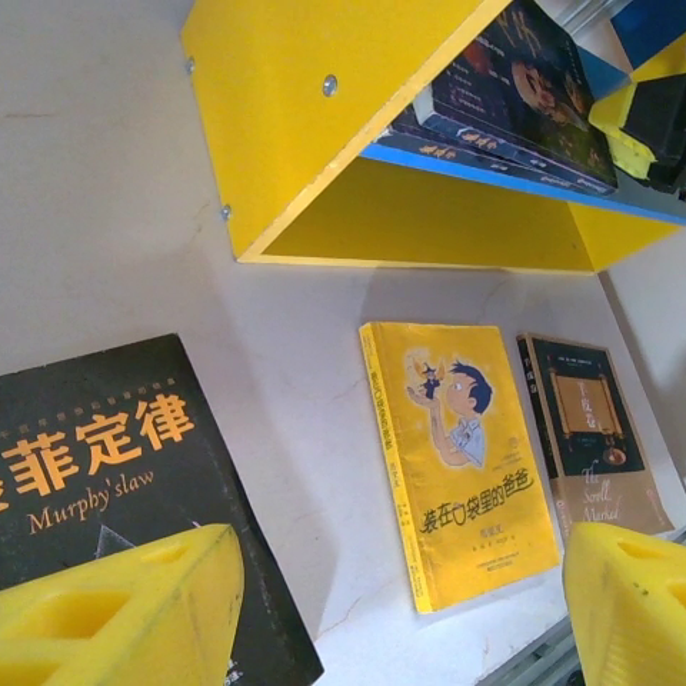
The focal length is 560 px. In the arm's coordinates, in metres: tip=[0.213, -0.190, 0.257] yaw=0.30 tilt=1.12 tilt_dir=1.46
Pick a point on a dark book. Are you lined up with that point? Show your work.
Dark book: pixel (76, 460)
Where the gripper would land if lowered vertically: (64, 624)
Error right in the picture ≈ -0.017 m (measured parallel to the ground, though from here the point appears right of the landing spot)
Error up in the picture ≈ 0.069 m
Picture right, in the arm's axes = (cos(yaw), sin(yaw)) = (cos(0.30), sin(0.30)) = (0.955, 0.296)
Picture up, in the arm's axes = (-sin(yaw), cos(yaw)) = (-0.296, 0.955)
Move = error right × picture right + error up × picture up = -0.017 × (0.955, 0.296) + 0.069 × (-0.296, 0.955) = (-0.037, 0.061) m
Goal = tip + move = (0.213, -0.190) + (-0.037, 0.061) = (0.176, -0.129) m
Length of the move = √((-0.037)² + 0.061²) = 0.071 m
Lined up (within 0.02 m)? 0.071 ≥ 0.02, so no
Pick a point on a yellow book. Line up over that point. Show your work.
Yellow book: pixel (476, 532)
Where the gripper would land if lowered vertically: (64, 624)
Error right in the picture ≈ 0.258 m
Error up in the picture ≈ 0.069 m
Picture right, in the arm's axes = (cos(yaw), sin(yaw)) = (cos(0.30), sin(0.30)) = (0.955, 0.296)
Picture up, in the arm's axes = (-sin(yaw), cos(yaw)) = (-0.296, 0.955)
Move = error right × picture right + error up × picture up = 0.258 × (0.955, 0.296) + 0.069 × (-0.296, 0.955) = (0.226, 0.142) m
Goal = tip + move = (0.213, -0.190) + (0.226, 0.142) = (0.439, -0.048) m
Length of the move = √(0.226² + 0.142²) = 0.267 m
Already lined up (within 0.02 m)? 0.267 ≥ 0.02, so no
